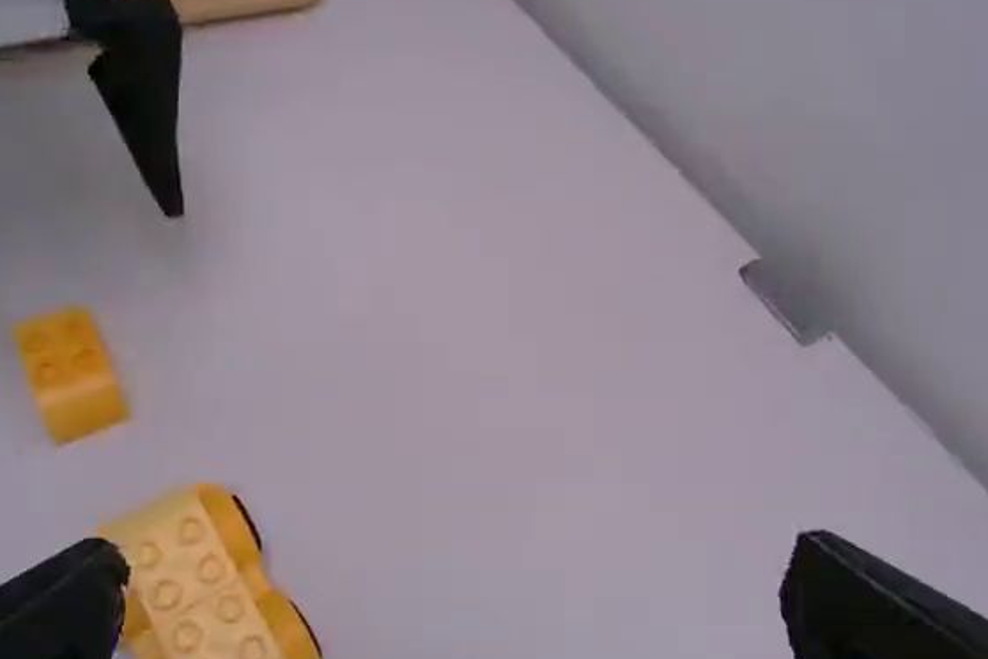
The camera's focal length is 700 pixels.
The distance from the fingertips to the yellow toy car is 17.7 centimetres.
For the fingers to line up with the paler yellow block at pixel (75, 388), the hand should shift 16.0 centimetres to the left.
The paler yellow block at pixel (75, 388) lies ahead of the gripper tips, along the gripper axis, by 17.8 centimetres.
